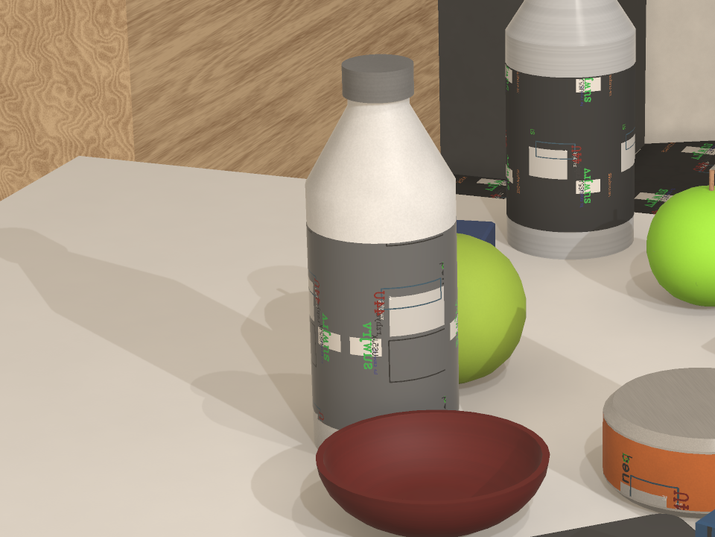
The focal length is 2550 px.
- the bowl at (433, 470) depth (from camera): 106 cm.
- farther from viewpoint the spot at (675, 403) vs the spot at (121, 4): The spot at (121, 4).
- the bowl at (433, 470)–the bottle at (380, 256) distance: 9 cm.
